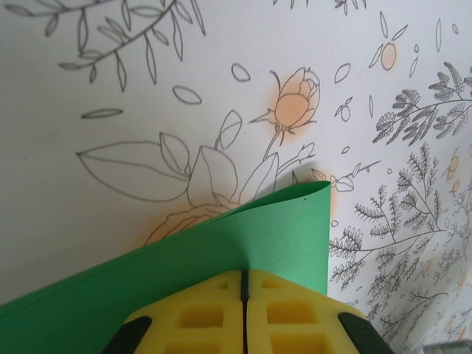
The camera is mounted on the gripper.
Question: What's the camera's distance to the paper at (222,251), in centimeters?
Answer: approximately 8.5 cm

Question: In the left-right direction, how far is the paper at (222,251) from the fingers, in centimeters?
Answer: 0.7 cm to the left

